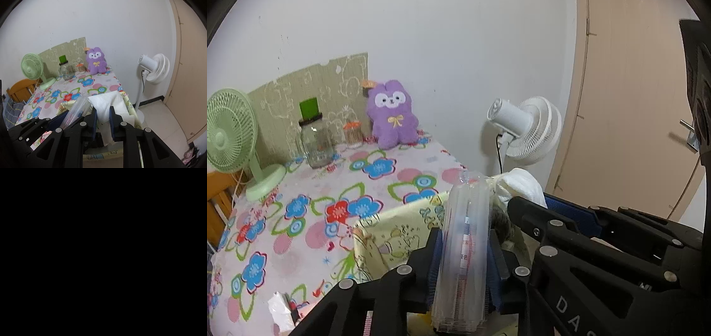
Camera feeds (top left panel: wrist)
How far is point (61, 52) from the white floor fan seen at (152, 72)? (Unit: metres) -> 0.791
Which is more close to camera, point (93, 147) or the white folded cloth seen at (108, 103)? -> white folded cloth seen at (108, 103)
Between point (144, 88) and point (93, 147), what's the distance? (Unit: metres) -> 0.975
